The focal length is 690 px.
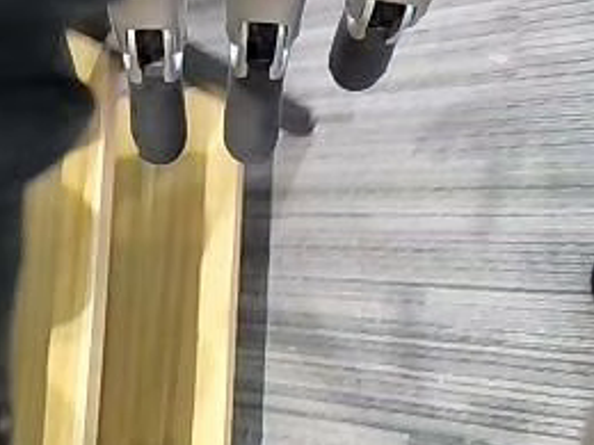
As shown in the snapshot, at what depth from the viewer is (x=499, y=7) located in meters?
0.579

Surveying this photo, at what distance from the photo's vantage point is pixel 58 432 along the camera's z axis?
419 mm

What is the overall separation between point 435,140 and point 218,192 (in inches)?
7.45

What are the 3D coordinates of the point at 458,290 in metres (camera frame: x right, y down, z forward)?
(0.129, 0.055, 0.585)

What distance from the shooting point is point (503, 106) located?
0.574 metres

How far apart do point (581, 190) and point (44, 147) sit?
0.546m

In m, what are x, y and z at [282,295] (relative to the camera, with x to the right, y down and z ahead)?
(-0.015, 0.068, 0.651)

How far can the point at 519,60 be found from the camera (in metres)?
0.570

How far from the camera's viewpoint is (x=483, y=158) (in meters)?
0.579

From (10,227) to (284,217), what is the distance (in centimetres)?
59.8

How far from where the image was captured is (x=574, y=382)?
0.546 metres

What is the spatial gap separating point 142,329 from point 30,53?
1.807ft

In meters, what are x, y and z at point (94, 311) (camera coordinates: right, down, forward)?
(-0.130, 0.057, 0.431)

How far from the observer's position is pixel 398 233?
0.608 m

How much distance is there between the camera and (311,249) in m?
0.642

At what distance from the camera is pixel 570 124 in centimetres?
55.2
